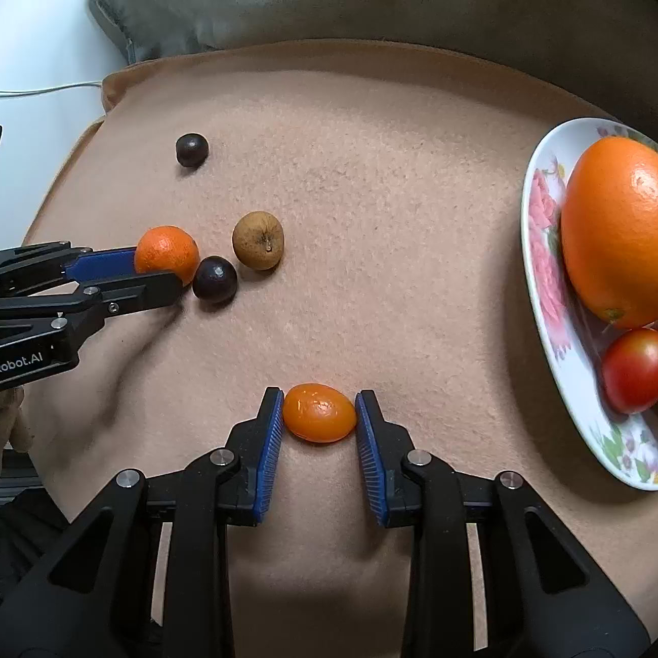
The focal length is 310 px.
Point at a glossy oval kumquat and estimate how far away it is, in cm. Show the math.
Location: (320, 413)
Opposite edges: (319, 383), (319, 444)
Size in the image = 444 - 383 = 61 px
Physical size ~ 2.4 cm
Distance = focal length * physical size / size in the image = 310 * 2.4 / 61 = 12.2 cm
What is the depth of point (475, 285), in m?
0.124
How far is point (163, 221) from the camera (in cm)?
19.2
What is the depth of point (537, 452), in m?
0.098
